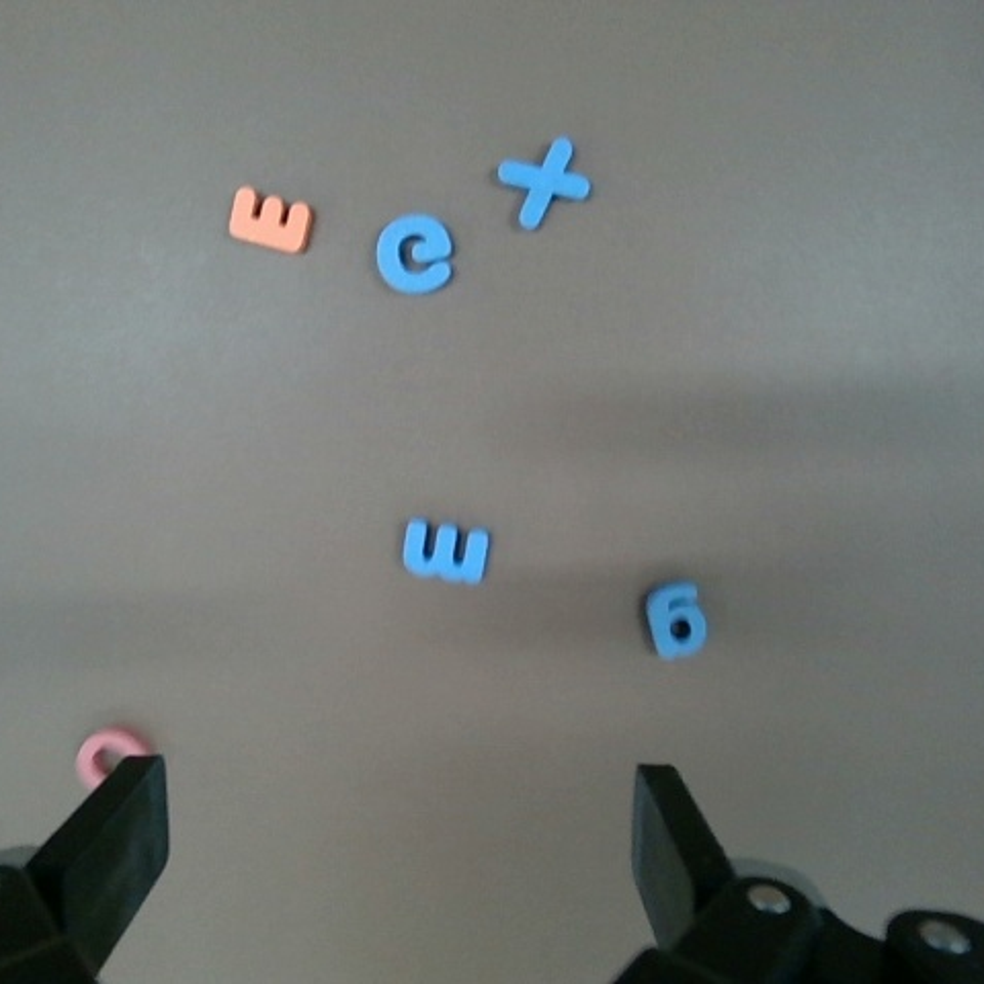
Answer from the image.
Q: Is the gripper's horizontal pixel coordinate larger or smaller than the orange letter near column 273, row 226's, when x is measured from the left edge of the camera image?
A: Larger
Q: Which side of the blue letter near column 429, row 275, left or right in the camera view, faces away from the orange letter near column 273, row 226?
A: Right
